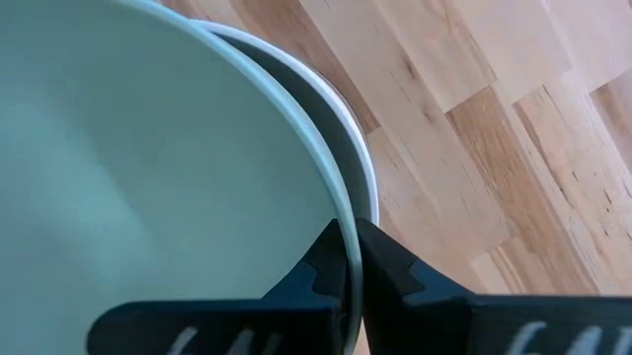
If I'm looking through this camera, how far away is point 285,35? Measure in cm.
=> 24.9 cm
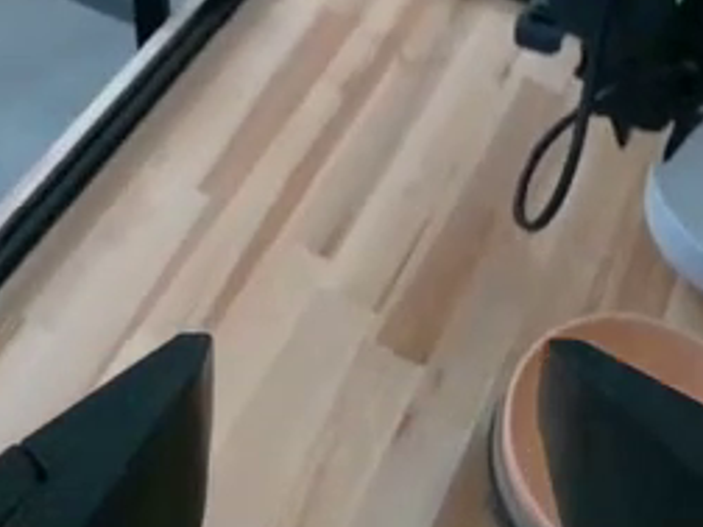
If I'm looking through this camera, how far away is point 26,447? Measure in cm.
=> 7.5 cm
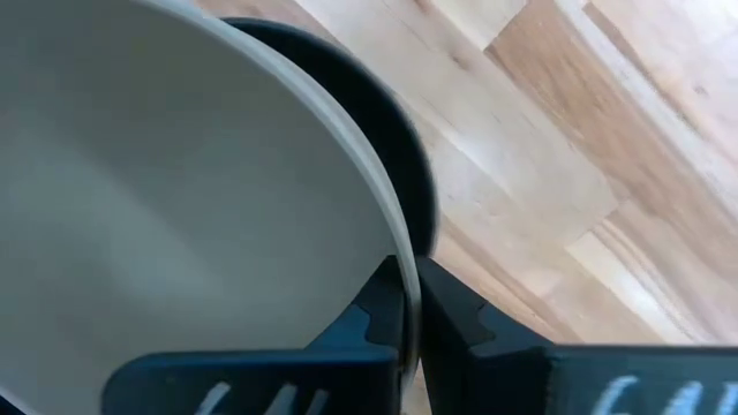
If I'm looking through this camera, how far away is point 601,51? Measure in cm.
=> 19.1 cm
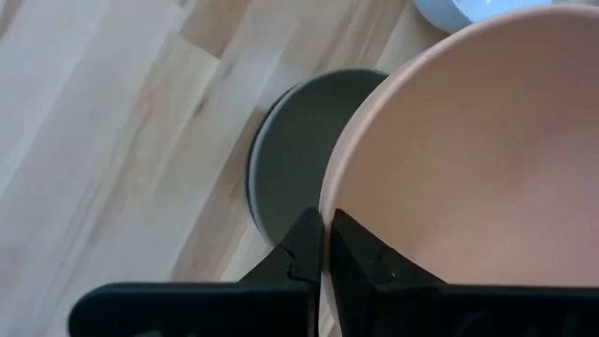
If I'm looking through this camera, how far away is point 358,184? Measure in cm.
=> 11.9 cm
